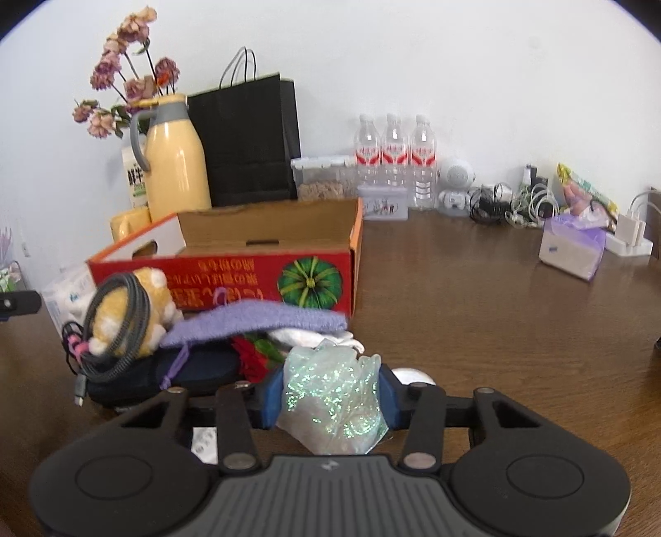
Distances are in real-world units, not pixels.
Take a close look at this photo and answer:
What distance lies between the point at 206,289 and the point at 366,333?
0.16 metres

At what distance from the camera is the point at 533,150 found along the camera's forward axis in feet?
1.90

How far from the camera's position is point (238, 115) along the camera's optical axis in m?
0.57

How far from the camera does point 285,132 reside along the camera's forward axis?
0.57 meters

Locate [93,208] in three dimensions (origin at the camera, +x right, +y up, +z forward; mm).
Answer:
(-890, 336, 856)

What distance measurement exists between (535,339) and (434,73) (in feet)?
2.10

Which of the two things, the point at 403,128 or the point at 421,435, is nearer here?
the point at 421,435

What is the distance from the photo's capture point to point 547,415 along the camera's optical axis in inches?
6.64

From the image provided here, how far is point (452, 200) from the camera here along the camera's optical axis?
64.5cm

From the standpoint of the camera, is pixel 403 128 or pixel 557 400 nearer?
pixel 557 400

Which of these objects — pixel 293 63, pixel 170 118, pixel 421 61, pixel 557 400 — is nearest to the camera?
pixel 557 400

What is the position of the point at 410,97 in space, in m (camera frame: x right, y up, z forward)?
(0.183, 0.466, 0.588)

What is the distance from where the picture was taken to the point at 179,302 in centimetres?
30.5

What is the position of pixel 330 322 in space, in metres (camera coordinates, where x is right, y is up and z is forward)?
(-0.001, -0.018, 0.223)

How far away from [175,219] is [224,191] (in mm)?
209

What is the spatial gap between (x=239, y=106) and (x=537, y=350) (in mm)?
693

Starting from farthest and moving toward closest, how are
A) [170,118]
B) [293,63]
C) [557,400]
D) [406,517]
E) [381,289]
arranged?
[293,63]
[170,118]
[381,289]
[557,400]
[406,517]

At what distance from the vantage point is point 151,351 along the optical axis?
206mm

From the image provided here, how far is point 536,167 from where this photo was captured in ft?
1.93

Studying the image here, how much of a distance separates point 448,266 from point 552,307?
154 mm

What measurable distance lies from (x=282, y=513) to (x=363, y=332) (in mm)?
237

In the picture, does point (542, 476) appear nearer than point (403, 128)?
Yes

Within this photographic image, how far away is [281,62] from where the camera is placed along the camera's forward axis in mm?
583
